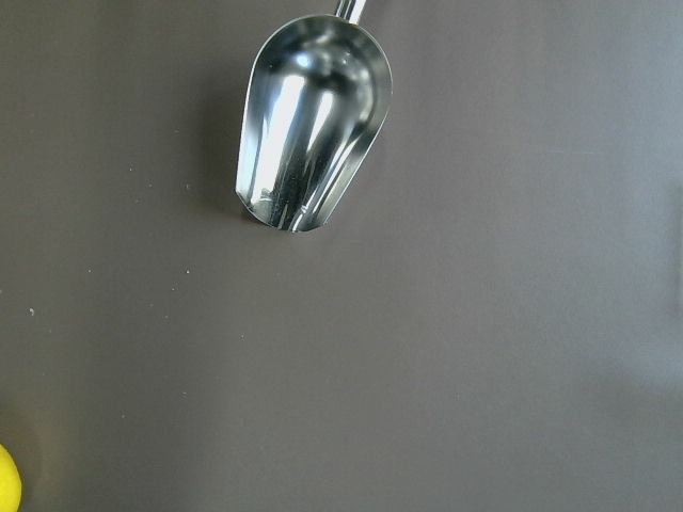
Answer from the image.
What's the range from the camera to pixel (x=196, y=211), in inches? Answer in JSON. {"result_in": 14.3}
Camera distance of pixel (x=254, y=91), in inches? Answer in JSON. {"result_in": 13.3}
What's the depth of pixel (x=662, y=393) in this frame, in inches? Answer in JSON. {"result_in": 14.6}
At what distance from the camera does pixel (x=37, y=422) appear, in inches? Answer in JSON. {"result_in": 13.6}
